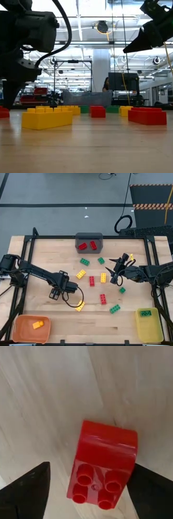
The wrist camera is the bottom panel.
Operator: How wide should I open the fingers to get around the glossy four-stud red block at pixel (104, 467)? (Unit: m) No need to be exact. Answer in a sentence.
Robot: Measured across, the glossy four-stud red block at pixel (104, 467) comes to 0.03 m.
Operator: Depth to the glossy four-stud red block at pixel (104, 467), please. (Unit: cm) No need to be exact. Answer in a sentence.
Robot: The camera sees the glossy four-stud red block at pixel (104, 467) at a depth of 9 cm.
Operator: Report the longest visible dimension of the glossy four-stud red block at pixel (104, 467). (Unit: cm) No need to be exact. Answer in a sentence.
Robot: In real life, the glossy four-stud red block at pixel (104, 467) is about 5 cm long.
